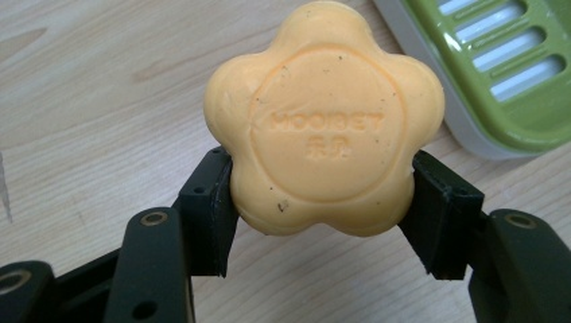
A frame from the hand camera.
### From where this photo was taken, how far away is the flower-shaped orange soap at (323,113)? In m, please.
Around 0.064 metres

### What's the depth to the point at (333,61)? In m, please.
Around 0.063 metres

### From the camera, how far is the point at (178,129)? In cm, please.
Around 15.6 centimetres

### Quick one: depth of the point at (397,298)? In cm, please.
Around 14.2 centimetres

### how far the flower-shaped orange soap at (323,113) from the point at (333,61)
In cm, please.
Around 1.1 centimetres

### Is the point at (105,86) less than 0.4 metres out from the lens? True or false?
True

